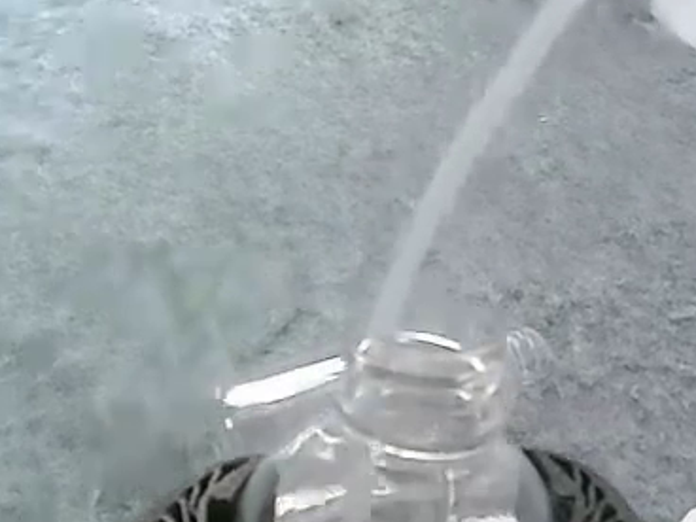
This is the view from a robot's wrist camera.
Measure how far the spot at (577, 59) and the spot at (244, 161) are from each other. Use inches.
It's about 7.6 in.
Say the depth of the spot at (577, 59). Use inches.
Somewhere near 16.8 in.
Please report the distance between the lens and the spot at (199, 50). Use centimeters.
Roughly 36.8 cm from the viewpoint.
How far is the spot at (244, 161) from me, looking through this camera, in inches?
It's roughly 13.1 in from the lens.
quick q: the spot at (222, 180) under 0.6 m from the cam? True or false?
True
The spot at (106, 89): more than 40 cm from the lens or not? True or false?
False
